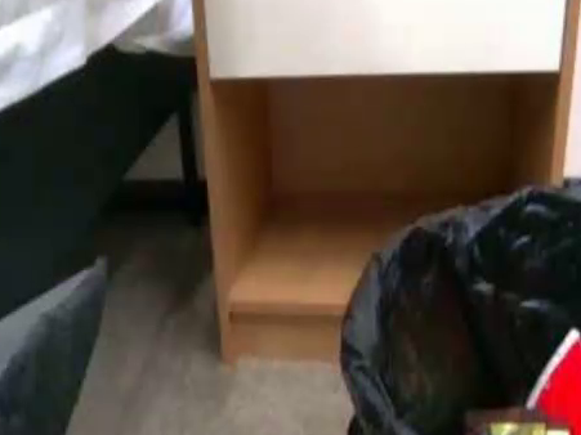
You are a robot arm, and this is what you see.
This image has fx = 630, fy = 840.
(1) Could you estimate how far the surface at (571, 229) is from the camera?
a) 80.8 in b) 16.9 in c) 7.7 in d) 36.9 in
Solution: b
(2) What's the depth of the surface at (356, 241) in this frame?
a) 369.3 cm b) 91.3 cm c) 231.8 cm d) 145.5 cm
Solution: b
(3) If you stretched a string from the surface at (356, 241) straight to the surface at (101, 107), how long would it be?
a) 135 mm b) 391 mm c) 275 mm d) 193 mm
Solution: b
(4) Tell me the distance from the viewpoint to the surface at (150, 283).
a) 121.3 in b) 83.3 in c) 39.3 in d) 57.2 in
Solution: c
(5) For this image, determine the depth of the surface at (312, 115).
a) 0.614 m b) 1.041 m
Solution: b
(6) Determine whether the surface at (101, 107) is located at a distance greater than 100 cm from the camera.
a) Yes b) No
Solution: b
